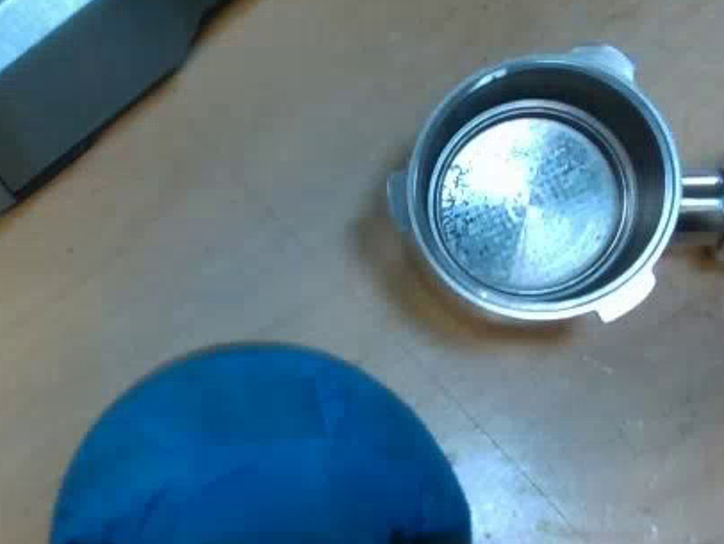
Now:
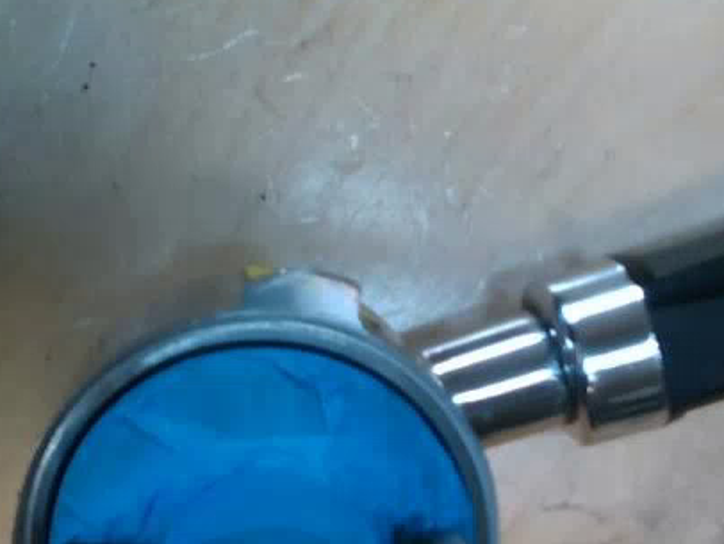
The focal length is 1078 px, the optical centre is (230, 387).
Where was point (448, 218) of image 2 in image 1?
[675, 131]
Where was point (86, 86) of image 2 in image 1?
[487, 11]
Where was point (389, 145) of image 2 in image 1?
[649, 84]
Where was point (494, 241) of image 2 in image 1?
[700, 151]
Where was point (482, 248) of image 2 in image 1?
[691, 153]
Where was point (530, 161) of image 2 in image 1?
out of view
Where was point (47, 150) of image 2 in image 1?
[456, 37]
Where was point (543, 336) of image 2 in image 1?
[722, 176]
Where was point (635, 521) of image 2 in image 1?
out of view
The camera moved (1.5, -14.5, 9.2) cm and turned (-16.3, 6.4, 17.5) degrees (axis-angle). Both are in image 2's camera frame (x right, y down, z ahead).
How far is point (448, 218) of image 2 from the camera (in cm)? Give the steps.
In image 1: (675, 131)
Lens distortion: small
With the camera's turn undone = (675, 131) rotated by (16.3, -6.4, -17.5) degrees = (435, -328)
Shift in y = -328 - 218 = -546 px
Pixels from centre = -328 - 387 = -715 px
Depth = (focal length * move down - pixels from centre * move ahead) / shift = (1078 * (-14.5) - (-715) * 9.2) / (-546) = (-15631 - (-6578)) / (-546) = -9053 / (-546) = 16.6 cm
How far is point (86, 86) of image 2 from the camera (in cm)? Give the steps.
In image 1: (487, 11)
Lens distortion: small
With the camera's turn undone = (487, 11) rotated by (16.3, -6.4, -17.5) degrees = (202, -423)
Shift in y = -423 - 86 = -509 px
Pixels from centre = -423 - 387 = -810 px
Depth = (focal length * move down - pixels from centre * move ahead) / shift = (1078 * (-14.5) - (-810) * 9.2) / (-509) = (-15631 - (-7452)) / (-509) = -8179 / (-509) = 16.1 cm
